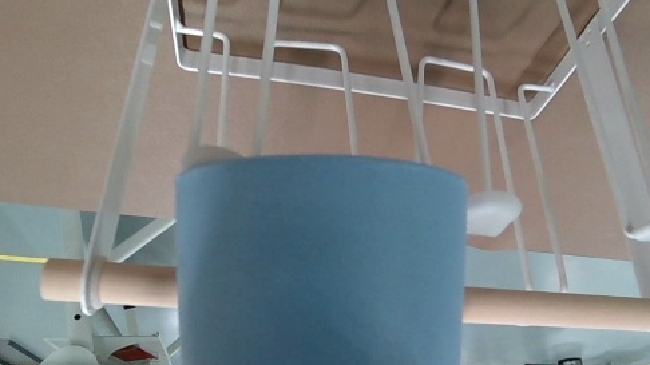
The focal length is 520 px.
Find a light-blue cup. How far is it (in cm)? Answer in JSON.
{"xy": [320, 264], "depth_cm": 9.3}
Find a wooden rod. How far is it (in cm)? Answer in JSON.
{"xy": [130, 284], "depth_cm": 16.9}
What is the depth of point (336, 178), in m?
0.091
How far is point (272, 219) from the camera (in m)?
0.092
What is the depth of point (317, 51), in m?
0.302
